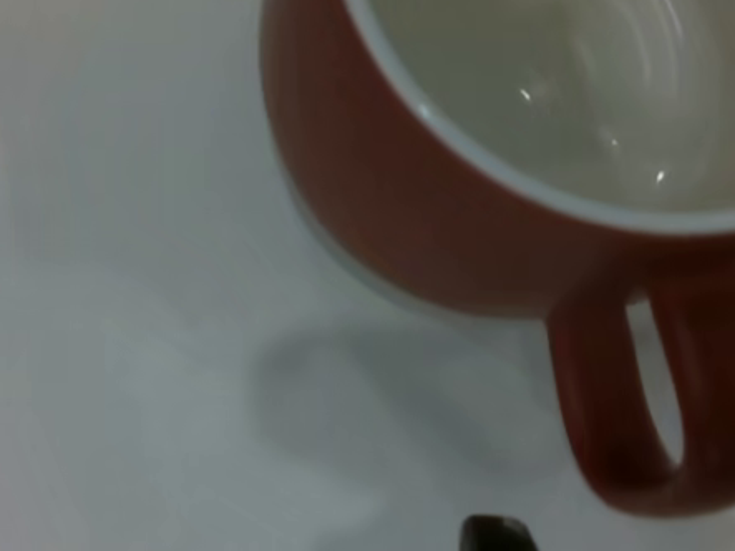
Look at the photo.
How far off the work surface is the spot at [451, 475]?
0.0in
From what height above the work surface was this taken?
8.1in
